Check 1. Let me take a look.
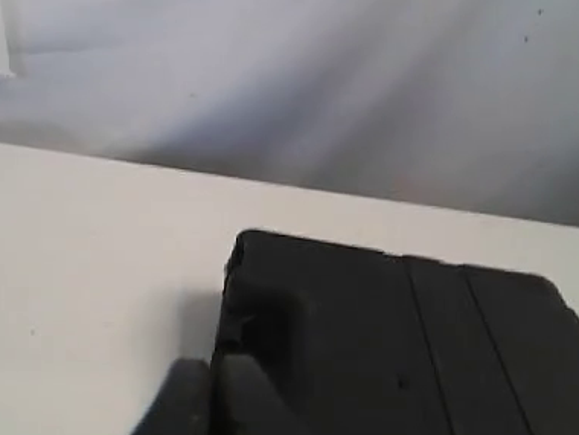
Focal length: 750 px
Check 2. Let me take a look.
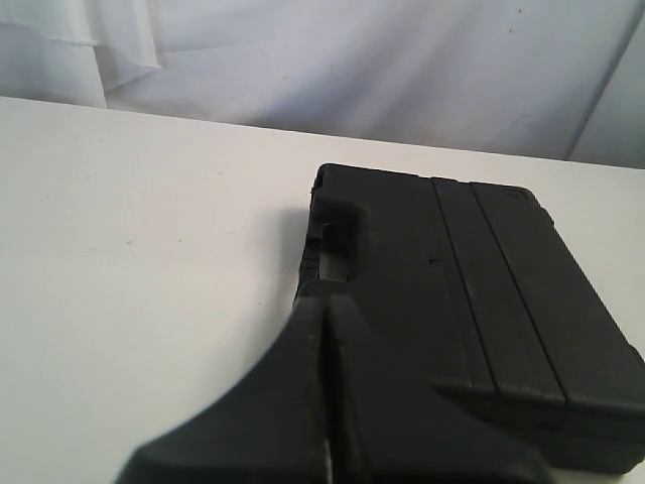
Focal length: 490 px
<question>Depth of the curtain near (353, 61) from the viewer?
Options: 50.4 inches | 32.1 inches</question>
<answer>32.1 inches</answer>
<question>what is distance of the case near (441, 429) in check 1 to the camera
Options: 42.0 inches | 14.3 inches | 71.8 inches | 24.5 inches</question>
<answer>14.3 inches</answer>
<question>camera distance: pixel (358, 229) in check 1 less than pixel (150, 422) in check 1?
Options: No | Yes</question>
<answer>No</answer>
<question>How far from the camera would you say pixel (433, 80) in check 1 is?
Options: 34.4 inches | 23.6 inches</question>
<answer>34.4 inches</answer>
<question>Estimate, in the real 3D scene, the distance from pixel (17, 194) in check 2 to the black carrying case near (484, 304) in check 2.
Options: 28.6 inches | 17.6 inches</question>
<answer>17.6 inches</answer>
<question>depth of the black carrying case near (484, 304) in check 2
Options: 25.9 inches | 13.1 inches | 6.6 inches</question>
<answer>13.1 inches</answer>
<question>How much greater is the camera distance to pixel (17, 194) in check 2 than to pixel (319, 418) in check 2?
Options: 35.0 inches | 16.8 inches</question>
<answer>16.8 inches</answer>
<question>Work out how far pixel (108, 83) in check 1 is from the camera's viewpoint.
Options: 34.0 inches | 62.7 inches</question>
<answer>34.0 inches</answer>
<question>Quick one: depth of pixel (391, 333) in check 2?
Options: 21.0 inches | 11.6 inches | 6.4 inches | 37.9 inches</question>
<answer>11.6 inches</answer>
